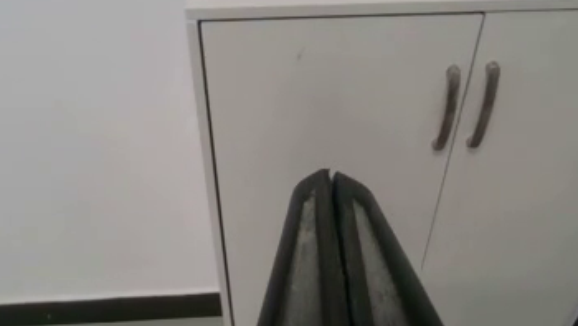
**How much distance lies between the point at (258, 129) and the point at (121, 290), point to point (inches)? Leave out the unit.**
23.7

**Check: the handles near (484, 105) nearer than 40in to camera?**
yes

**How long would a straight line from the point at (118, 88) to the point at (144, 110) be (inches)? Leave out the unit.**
1.7

